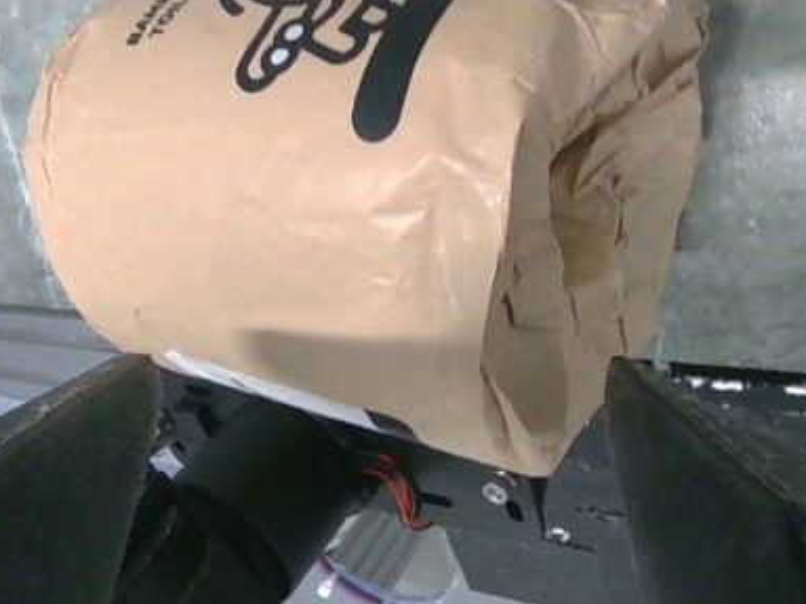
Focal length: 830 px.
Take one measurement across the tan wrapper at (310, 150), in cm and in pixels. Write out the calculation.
True size ≈ 15.3 cm
Endpoints: (40, 84), (673, 240)
Apparent size = √((673 - 40)² + (240 - 84)²) = 652 px
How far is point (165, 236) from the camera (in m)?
0.164
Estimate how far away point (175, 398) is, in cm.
38.5
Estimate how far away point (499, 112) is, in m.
0.128
